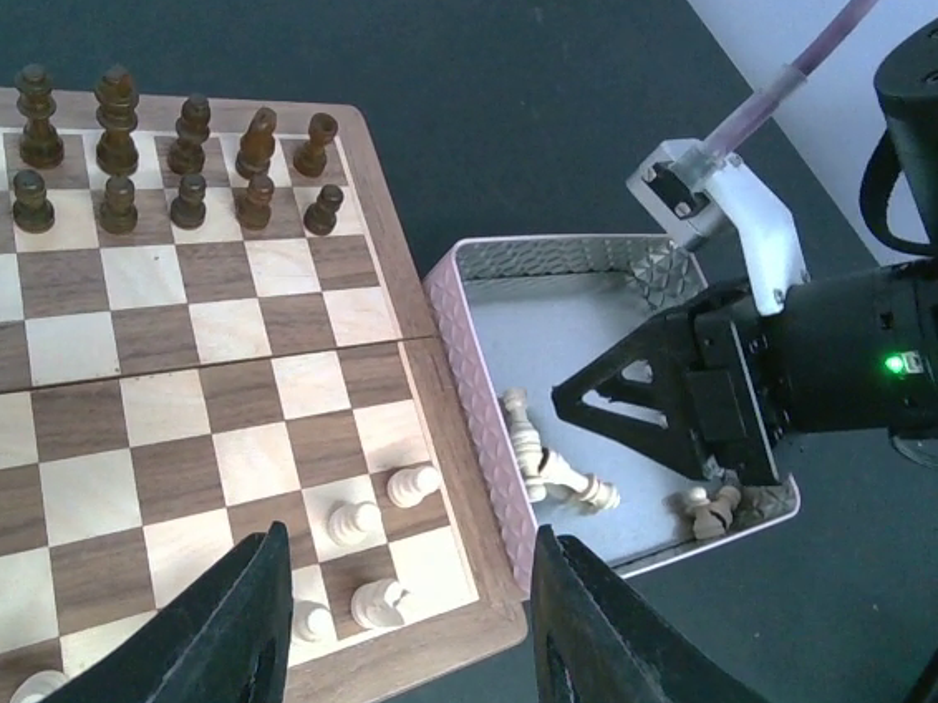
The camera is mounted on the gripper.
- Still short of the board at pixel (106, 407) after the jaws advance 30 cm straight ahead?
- no
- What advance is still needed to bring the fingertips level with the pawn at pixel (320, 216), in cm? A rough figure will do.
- 23 cm
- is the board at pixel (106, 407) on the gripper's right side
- no
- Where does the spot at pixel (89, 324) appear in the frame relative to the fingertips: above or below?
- above
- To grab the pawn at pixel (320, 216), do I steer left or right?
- left
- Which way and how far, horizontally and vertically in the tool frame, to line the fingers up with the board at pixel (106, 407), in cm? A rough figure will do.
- 12 cm left; 6 cm down
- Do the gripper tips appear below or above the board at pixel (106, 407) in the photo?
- below
